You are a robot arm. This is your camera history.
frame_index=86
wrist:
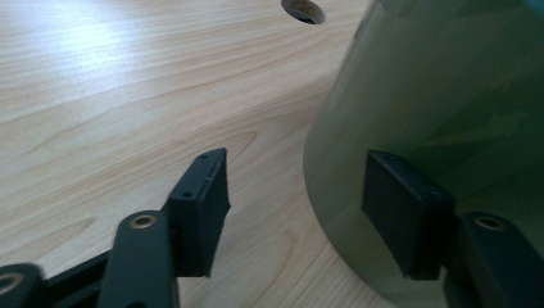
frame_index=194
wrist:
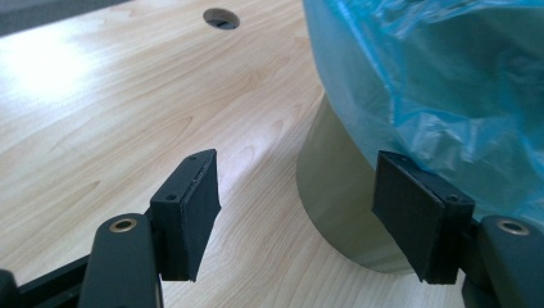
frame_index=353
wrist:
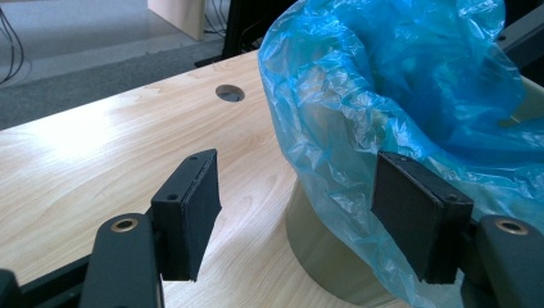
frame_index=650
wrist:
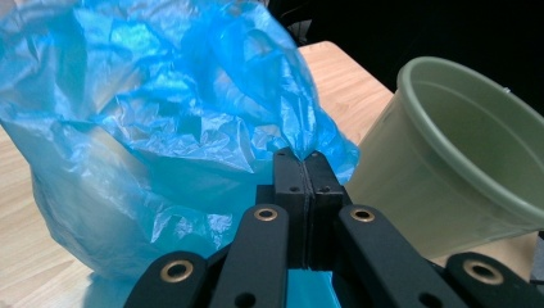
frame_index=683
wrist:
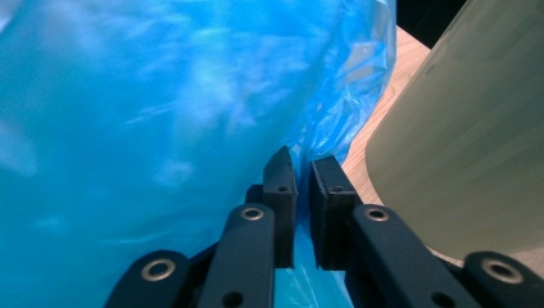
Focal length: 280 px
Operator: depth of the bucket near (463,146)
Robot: around 191 mm
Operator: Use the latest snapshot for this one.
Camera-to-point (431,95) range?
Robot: around 205 mm
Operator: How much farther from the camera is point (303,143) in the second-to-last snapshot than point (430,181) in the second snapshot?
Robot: 33 mm
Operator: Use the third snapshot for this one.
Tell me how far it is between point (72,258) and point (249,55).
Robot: around 462 mm
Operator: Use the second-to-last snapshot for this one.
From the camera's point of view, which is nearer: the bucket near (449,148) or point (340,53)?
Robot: the bucket near (449,148)
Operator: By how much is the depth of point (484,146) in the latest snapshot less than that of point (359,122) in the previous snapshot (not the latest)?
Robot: 368 mm
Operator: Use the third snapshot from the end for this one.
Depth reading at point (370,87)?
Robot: around 157 mm
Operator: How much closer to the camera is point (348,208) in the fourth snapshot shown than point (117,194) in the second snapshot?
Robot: 137 mm
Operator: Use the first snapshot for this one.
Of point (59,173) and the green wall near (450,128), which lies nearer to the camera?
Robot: the green wall near (450,128)
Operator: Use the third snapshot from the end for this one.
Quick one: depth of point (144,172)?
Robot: around 319 mm
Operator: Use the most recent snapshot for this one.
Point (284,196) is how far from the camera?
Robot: around 77 mm
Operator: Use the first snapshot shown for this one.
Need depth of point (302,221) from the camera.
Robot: around 153 mm
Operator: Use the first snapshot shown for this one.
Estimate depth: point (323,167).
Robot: around 138 mm
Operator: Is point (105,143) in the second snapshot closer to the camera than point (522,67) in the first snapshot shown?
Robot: no
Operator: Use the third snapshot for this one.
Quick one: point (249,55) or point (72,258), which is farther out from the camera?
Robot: point (249,55)
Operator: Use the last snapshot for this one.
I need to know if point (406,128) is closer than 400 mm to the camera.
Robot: yes
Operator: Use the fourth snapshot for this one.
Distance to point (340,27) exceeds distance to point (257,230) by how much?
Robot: around 1313 mm
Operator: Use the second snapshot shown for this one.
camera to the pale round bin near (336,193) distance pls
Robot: around 203 mm
